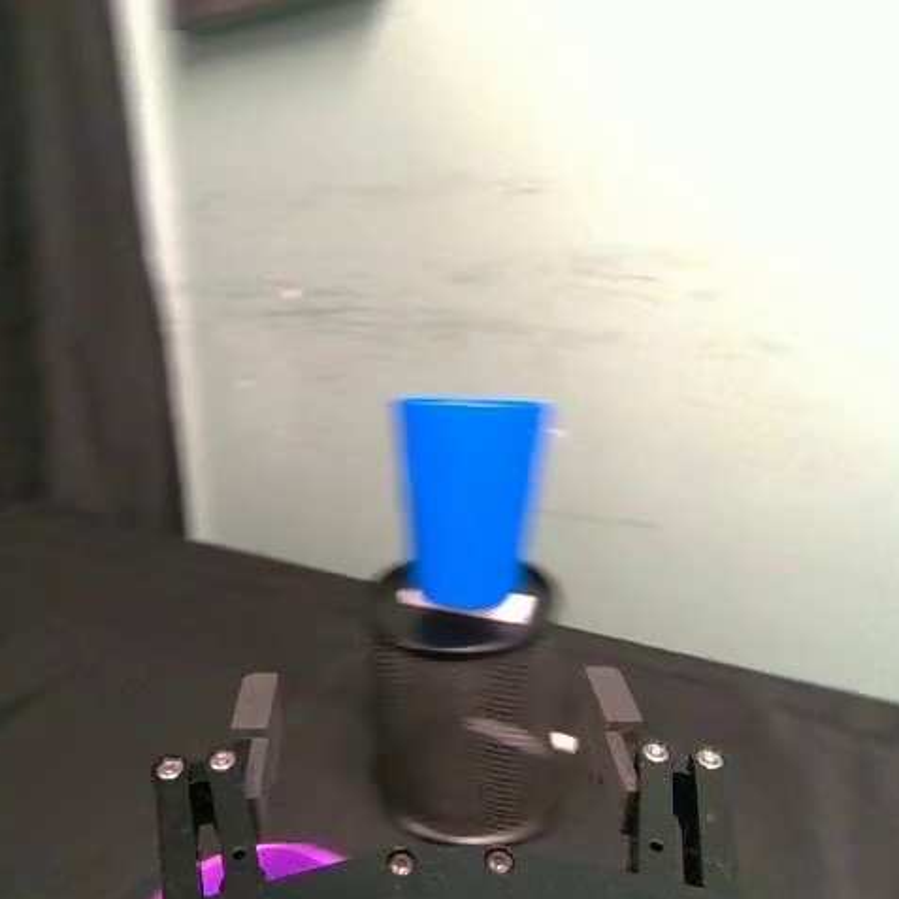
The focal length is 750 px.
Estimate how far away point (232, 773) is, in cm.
13.5
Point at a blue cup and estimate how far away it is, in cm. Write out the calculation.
Pixel: (472, 451)
Edges: (473, 398), (473, 609)
Apparent size = 609 − 398 = 211 px
Actual size ≈ 8.4 cm
Distance from the camera = focal length × actual size / apparent size = 750 × 8.4 / 211 = 29.9 cm
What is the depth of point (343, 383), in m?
0.870
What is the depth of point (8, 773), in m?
0.369
